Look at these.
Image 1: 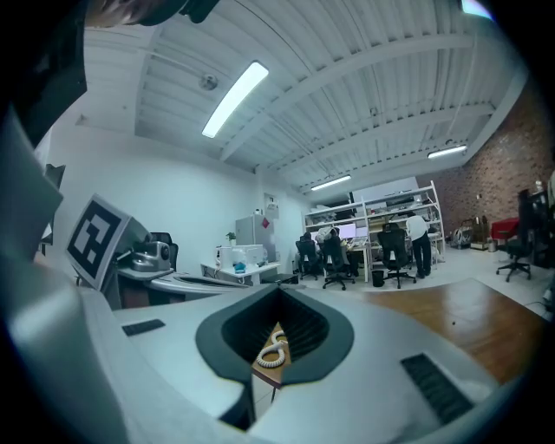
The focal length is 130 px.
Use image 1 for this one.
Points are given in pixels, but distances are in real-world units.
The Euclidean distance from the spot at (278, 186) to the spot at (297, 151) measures 1.0 meters.
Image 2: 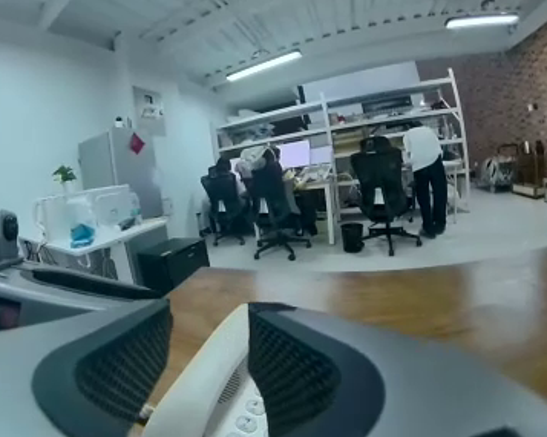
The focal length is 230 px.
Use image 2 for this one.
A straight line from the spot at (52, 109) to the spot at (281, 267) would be 2.6 meters long.
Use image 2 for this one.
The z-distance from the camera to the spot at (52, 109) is 1.3 meters.
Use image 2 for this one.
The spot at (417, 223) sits 2.7 meters from the camera.
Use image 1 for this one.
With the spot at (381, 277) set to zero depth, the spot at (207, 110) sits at -0.4 meters.
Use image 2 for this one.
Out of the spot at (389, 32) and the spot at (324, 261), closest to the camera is the spot at (324, 261).
